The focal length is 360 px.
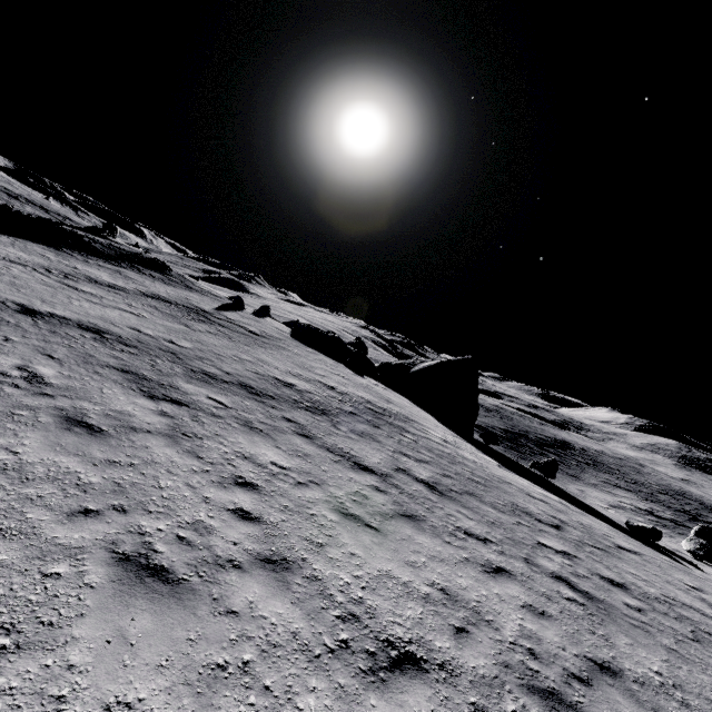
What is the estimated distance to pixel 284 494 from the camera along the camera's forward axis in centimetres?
746

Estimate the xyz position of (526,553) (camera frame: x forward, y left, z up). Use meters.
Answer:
(9.05, -4.34, -5.02)

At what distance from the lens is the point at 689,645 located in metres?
7.66

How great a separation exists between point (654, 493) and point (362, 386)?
5644 cm

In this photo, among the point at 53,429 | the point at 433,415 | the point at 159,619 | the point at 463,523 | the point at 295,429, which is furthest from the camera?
the point at 433,415

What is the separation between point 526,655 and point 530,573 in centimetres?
284

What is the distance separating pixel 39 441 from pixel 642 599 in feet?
45.2

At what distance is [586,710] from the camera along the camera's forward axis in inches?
198

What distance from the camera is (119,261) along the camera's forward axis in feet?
118

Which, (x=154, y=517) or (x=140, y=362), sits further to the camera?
(x=140, y=362)

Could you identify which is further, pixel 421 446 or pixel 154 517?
pixel 421 446

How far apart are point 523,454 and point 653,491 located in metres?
22.7

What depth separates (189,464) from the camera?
7184 millimetres

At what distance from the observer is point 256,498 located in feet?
22.7

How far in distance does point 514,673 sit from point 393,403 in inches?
735

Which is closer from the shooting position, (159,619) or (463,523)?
(159,619)

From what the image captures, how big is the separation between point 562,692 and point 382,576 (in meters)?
2.93

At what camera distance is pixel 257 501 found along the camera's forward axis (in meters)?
6.86

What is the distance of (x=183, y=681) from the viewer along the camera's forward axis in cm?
348

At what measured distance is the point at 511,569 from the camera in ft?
26.3

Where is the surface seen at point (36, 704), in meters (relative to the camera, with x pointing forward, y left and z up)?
(2.92, 2.62, -2.86)

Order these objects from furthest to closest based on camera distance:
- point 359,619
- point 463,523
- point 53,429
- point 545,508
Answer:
point 545,508 → point 463,523 → point 53,429 → point 359,619

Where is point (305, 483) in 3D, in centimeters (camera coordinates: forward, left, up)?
(827, 118, -296)
